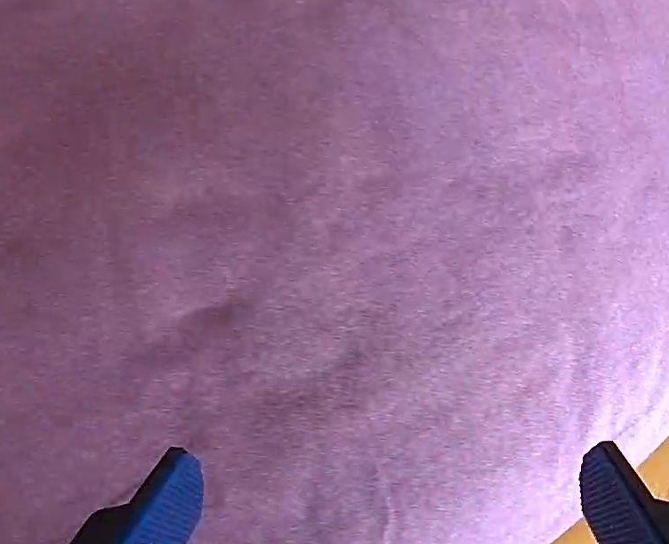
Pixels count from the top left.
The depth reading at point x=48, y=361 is twenty centimetres.
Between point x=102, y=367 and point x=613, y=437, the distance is twenty-four centimetres.
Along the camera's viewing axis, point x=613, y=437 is twenty-four centimetres out.
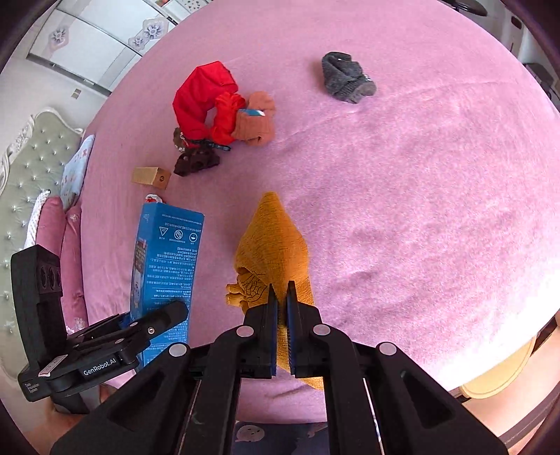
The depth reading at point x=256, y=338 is eight centimetres.
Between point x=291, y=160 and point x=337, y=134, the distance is seven centimetres.
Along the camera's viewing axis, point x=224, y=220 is thirty centimetres out.
